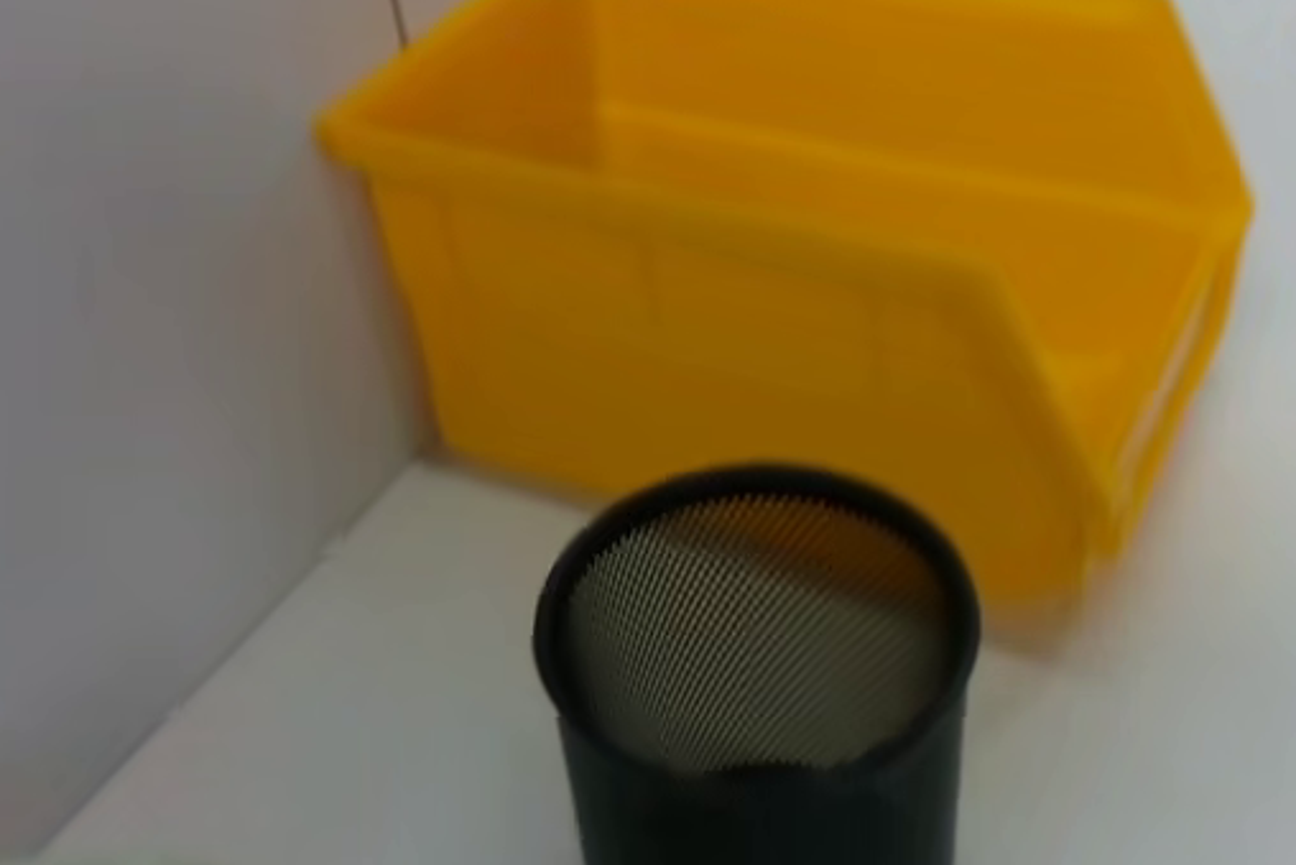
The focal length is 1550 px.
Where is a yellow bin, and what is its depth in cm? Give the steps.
Position in the image: (993, 136)
Opposite edges: (345, 99), (1217, 331)
Span in the image = sqrt((1217 - 345)^2 + (331 - 99)^2) = 902 px
Physical span ≈ 25.2 cm
Depth = focal length * physical span / span in the image = 1550 * 25.2 / 902 = 43.3 cm
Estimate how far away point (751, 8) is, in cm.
47.0
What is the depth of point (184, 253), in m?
0.378
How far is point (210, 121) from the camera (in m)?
0.374
